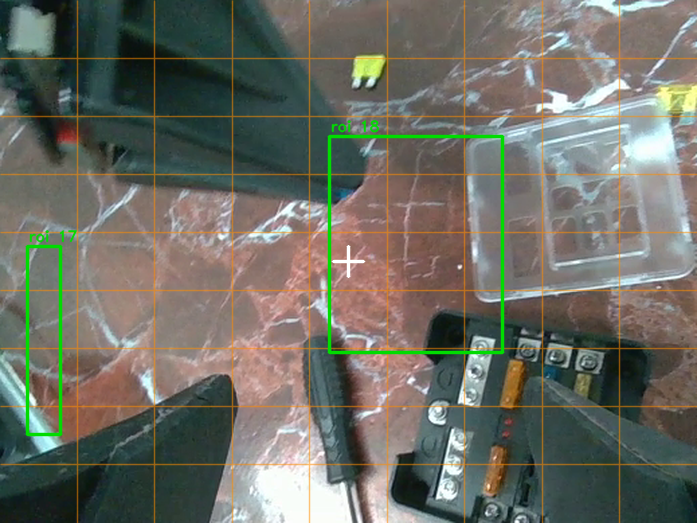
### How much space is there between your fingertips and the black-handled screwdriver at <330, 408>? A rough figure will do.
around 11 cm

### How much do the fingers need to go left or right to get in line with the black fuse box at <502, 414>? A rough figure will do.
right by 5 cm

